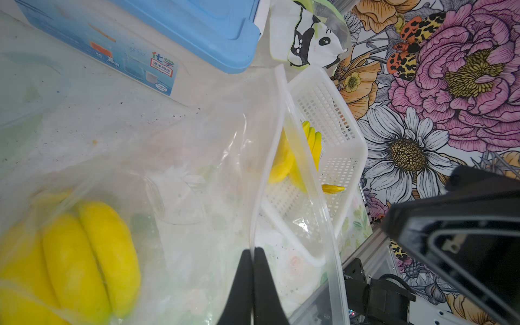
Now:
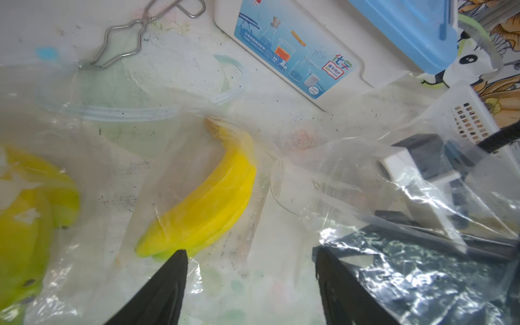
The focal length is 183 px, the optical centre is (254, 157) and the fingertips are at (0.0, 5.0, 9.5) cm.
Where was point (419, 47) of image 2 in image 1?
[205, 49]
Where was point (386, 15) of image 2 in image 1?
[156, 16]
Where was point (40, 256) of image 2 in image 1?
out of view
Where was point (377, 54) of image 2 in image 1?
[185, 53]
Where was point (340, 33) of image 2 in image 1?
[138, 30]
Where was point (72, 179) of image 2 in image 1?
out of view
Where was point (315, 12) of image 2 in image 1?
[95, 5]
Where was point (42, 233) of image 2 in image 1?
out of view
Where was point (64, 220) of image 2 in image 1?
out of view
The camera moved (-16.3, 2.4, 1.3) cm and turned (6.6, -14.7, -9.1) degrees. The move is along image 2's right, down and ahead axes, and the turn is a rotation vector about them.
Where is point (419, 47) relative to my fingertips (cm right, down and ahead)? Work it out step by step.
In image 1: (205, 49)
Lens distortion: small
Corrected for the turn = (205, 49) rotated by (-6.6, 14.7, 9.1) degrees = (269, 76)
Disparity in x = 269 - 419 = -150 px
Pixels from centre = 269 - 254 = 15 px
Depth = (focal length · move right - pixels from centre · move ahead) / disparity = (183 · (-16.3) - 15 · 1.3) / (-150) = (-2982.9 - 19.5) / (-150) = -3002.4 / (-150) = 20.0 cm
Right of the camera ≈ 18.2 cm
Down from the camera ≈ -11.3 cm
From the fingertips = (right, down, depth) - fingertips = (18.2, -11.3, 20.0) - (0.0, 5.0, 9.5) = (18.2, -16.3, 10.5) cm
Between the fingers? no
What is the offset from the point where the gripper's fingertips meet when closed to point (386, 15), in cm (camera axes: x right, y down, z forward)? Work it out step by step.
In image 1: (156, 16)
Lens distortion: small
Corrected for the turn = (156, 16) rotated by (-6.6, 14.7, 9.1) degrees = (233, 48)
Disparity in x = 233 - 386 = -153 px
Pixels from centre = 233 - 254 = -21 px
Depth = (focal length · move right - pixels from centre · move ahead) / disparity = (183 · (-16.3) - (-21) · 1.3) / (-153) = (-2982.9 - (-27.3)) / (-153) = -2955.6 / (-153) = 19.3 cm
Right of the camera ≈ 14.0 cm
Down from the camera ≈ -14.1 cm
From the fingertips = (right, down, depth) - fingertips = (14.0, -14.1, 19.3) - (0.0, 5.0, 9.5) = (14.0, -19.1, 9.8) cm
Between the fingers? no
